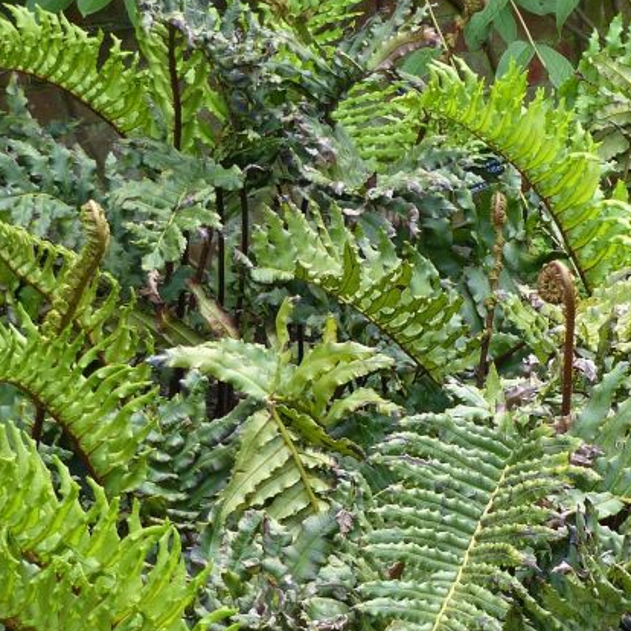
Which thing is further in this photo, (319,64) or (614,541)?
(319,64)

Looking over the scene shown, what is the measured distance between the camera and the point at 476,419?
1.66m

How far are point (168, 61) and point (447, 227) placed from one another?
1.33ft

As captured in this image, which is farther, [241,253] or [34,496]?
[241,253]

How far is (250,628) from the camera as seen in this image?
1.59 m

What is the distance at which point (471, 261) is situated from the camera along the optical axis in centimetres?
221

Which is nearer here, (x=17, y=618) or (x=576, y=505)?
(x=17, y=618)

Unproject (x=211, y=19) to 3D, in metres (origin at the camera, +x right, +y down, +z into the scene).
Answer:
(-0.13, -0.36, 2.15)

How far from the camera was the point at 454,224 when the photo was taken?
224 centimetres

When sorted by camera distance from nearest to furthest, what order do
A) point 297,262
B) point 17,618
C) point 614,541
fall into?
point 17,618, point 614,541, point 297,262

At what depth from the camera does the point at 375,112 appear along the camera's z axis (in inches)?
90.3

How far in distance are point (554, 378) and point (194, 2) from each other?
2.19 feet

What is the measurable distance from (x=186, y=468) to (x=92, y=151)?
1526 millimetres

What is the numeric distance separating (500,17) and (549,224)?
1336 mm

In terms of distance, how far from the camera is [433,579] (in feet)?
4.95

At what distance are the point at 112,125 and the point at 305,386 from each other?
70 cm

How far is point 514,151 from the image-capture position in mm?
2109

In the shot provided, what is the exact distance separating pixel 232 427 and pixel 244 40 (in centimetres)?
47

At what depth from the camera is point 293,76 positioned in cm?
209

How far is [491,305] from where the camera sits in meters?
2.09

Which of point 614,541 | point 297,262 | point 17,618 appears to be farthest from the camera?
point 297,262

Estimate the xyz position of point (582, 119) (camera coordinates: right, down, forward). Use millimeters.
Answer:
(388, -283, 2598)

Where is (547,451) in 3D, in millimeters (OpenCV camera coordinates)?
(211, 124, 1603)
